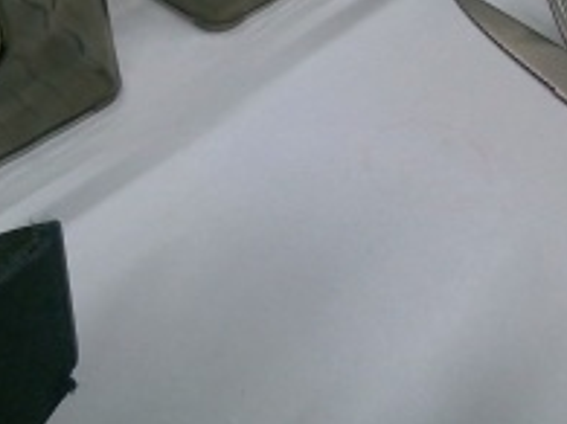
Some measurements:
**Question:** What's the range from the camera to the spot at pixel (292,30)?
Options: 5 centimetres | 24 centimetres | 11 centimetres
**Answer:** 24 centimetres

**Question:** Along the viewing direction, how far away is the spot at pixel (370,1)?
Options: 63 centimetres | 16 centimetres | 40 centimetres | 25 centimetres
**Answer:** 25 centimetres

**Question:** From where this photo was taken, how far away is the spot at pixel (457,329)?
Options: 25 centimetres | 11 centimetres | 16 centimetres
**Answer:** 16 centimetres

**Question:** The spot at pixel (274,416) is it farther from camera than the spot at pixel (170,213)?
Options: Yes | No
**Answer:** No

